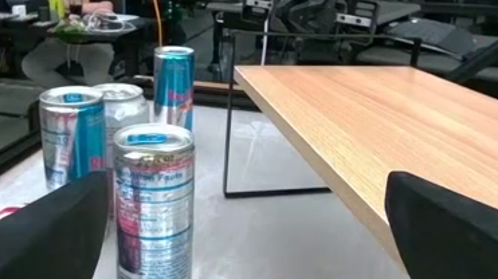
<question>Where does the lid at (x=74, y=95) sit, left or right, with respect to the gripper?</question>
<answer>left</answer>
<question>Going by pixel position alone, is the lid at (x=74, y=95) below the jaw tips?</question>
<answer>no</answer>
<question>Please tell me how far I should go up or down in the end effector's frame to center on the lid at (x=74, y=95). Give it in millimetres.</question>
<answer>54 millimetres down</answer>
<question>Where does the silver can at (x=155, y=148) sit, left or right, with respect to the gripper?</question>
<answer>left</answer>
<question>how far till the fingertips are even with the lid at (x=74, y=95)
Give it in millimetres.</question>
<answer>roughly 246 millimetres</answer>
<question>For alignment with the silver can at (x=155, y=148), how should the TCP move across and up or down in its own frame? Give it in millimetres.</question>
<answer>41 millimetres left, 56 millimetres down</answer>
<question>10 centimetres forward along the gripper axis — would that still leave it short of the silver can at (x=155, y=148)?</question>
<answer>yes</answer>
